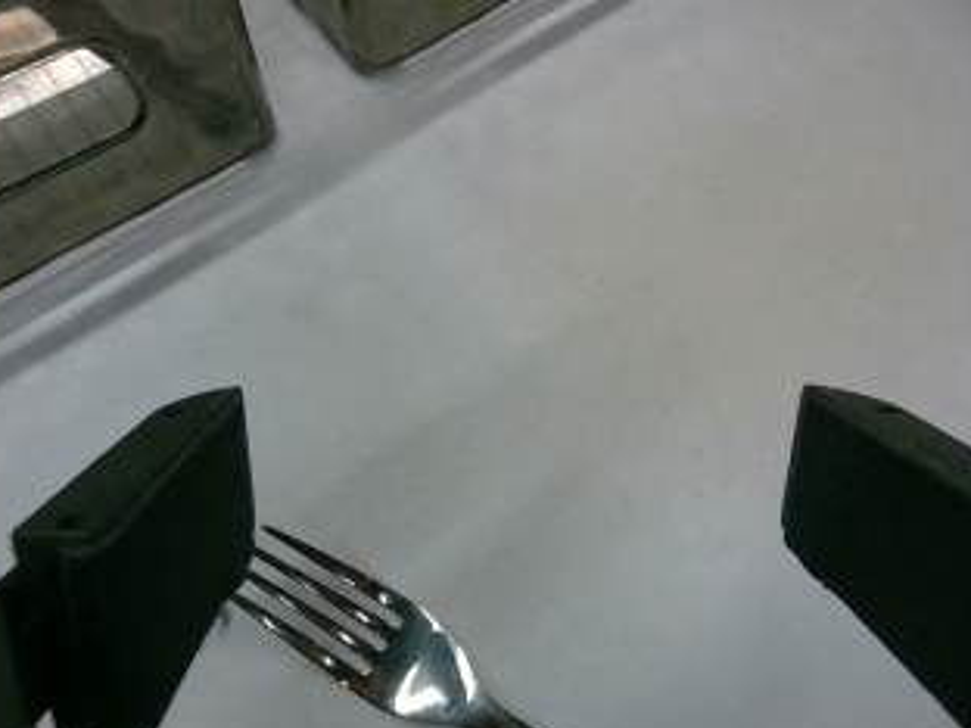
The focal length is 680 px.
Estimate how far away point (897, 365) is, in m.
0.19
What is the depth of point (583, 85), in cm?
22.5
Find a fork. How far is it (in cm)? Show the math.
Pixel: (418, 682)
Endpoints: (373, 701), (426, 613)
Span in pixels = sqrt((426 - 373)**2 + (701 - 613)**2) = 103 px
Real span ~ 2.3 cm
Distance from the camera = focal length * real span / span in pixels = 680 * 2.3 / 103 = 15.2 cm
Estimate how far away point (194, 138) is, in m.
0.19
